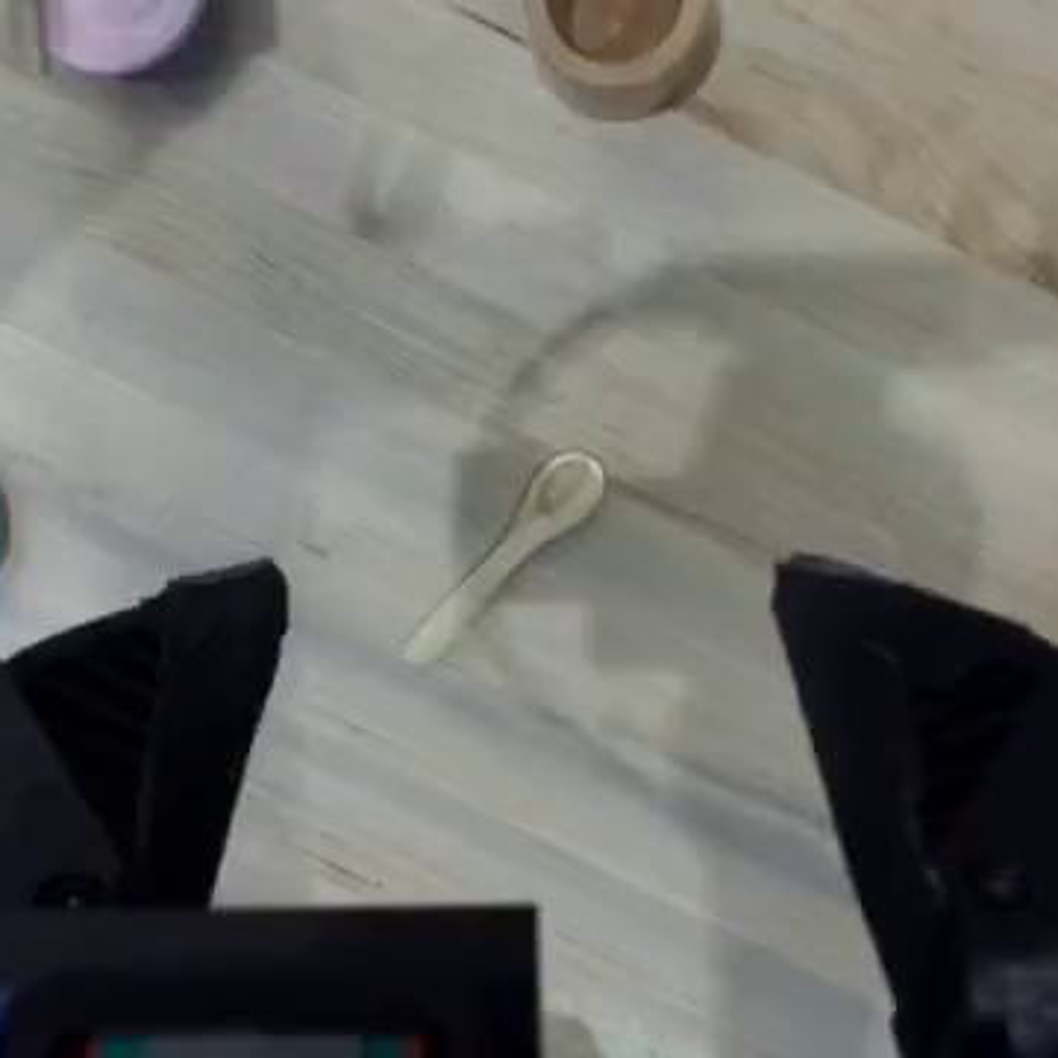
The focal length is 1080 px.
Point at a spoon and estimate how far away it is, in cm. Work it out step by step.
Pixel: (562, 495)
Edge pixels: (403, 652), (597, 459)
Apparent span = √((597 − 403)² + (652 − 459)²) = 274 px
Actual span ≈ 11.2 cm
Depth = focal length × actual span / apparent span = 1080 × 11.2 / 274 = 44.1 cm
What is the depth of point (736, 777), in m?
0.437
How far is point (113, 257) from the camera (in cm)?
42.1
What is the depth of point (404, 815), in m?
0.453
